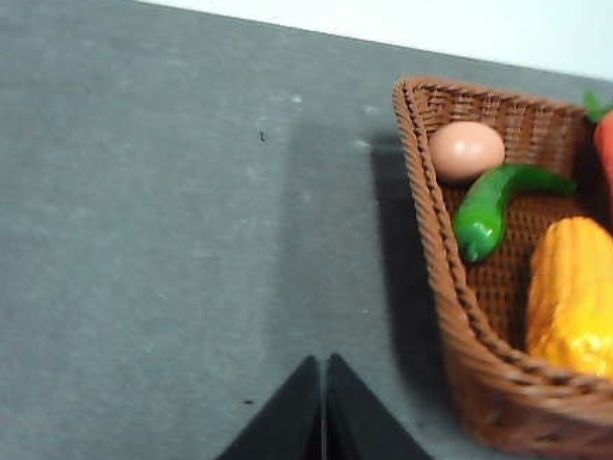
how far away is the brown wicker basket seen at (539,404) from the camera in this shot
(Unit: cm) 21.8
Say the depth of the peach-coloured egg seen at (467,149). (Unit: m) 0.428
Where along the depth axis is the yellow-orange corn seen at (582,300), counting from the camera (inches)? 10.9
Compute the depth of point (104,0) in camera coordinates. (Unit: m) 0.697
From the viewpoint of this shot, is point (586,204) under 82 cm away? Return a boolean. true
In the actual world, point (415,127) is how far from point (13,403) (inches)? 10.3
